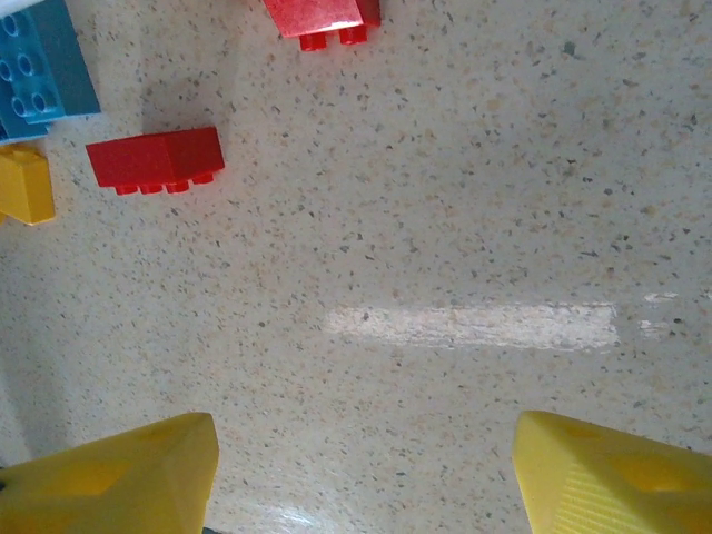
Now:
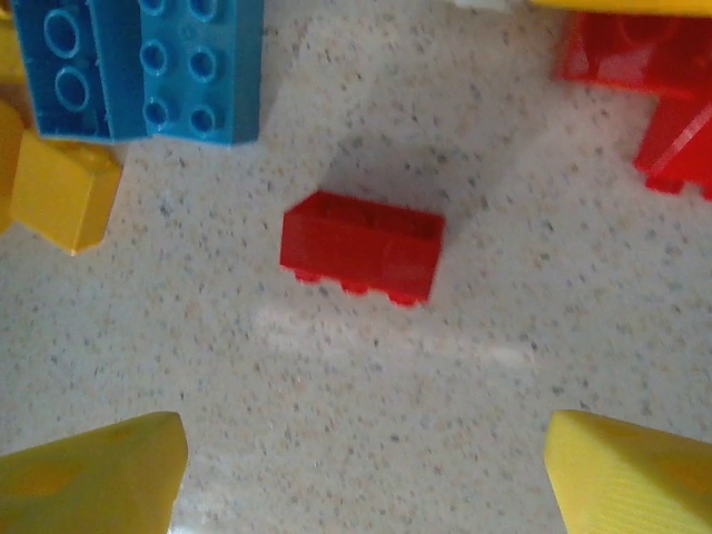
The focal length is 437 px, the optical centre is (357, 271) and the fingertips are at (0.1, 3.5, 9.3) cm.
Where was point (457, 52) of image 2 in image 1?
[172, 2]
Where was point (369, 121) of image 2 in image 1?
[149, 73]
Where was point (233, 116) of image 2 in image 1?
[58, 94]
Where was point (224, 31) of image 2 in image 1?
[31, 39]
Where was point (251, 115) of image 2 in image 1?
[86, 94]
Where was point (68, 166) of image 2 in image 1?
[7, 163]
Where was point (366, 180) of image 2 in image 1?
[164, 117]
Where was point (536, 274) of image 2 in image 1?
[286, 151]
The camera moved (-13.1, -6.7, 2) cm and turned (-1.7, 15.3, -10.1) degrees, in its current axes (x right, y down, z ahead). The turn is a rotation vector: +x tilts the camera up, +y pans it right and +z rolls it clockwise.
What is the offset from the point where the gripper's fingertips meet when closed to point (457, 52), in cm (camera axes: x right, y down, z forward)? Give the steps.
Match in image 1: (172, 2)
Lens distortion: small
Corrected for the turn = (172, 2) rotated by (1.7, -15.3, 10.1) degrees = (72, -105)
Disparity in x = 72 − 457 = -385 px
Pixels from centre = 72 − 357 = -285 px
Depth = (focal length × move right − pixels from centre × move ahead) / disparity = (437 × (-13.1) − (-285) × 2) / (-385) = (-5724.7 − (-570)) / (-385) = -5154.7 / (-385) = 13.4 cm
Right of the camera = (x − centre x) × depth / focal length = (457 − 357) × 13.4 / 437 = 3.1 cm
Down from the camera = (y − centre y) × depth / focal length = (52 − 271) × 13.4 / 437 = -6.7 cm
From the fingertips = (right, down, depth) − fingertips = (3.1, -6.7, 13.4) − (0.1, 3.5, 9.3) = (3.0, -10.2, 4.1) cm
Between the fingers? no
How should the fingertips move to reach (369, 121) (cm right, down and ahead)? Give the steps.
Match in image 1: (149, 73)
Lens distortion: small
Corrected for the turn = (149, 73) rotated by (1.7, -15.3, 10.1) degrees = (27, -32)
Disparity in x = 27 − 369 = -342 px
Pixels from centre = 27 − 357 = -330 px
Depth = (focal length × move right − pixels from centre × move ahead) / disparity = (437 × (-13.1) − (-330) × 2) / (-342) = (-5724.7 − (-660)) / (-342) = -5064.7 / (-342) = 14.8 cm
Right of the camera = (x − centre x) × depth / focal length = (369 − 357) × 14.8 / 437 = 0.4 cm
Down from the camera = (y − centre y) × depth / focal length = (121 − 271) × 14.8 / 437 = -5.1 cm
From the fingertips = (right, down, depth) − fingertips = (0.4, -5.1, 14.8) − (0.1, 3.5, 9.3) = (0.3, -8.6, 5.5) cm
Between the fingers? no
